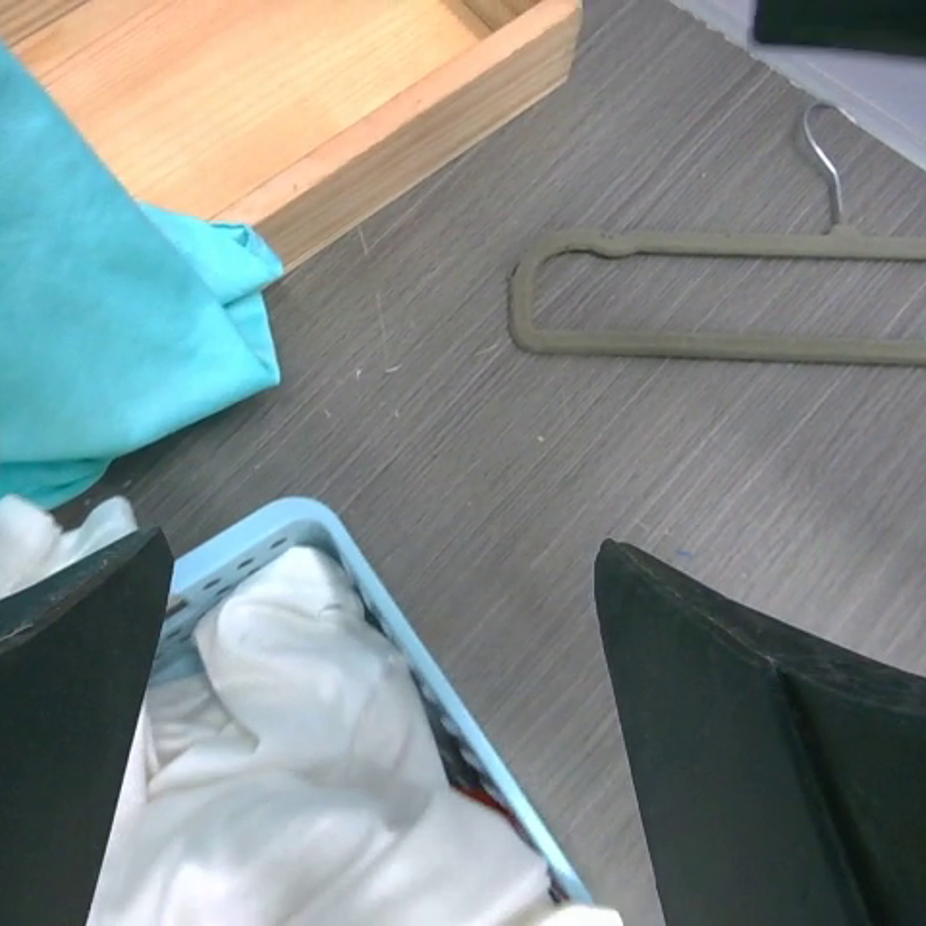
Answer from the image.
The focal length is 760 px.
Where does the blue basket at pixel <213, 568> sit laterally compared with the fingertips (centimeters)?
Approximately 6.3cm left.

Where does the white garment at pixel <303, 809> sit laterally compared with the fingertips (centimeters)?
Approximately 2.4cm left.

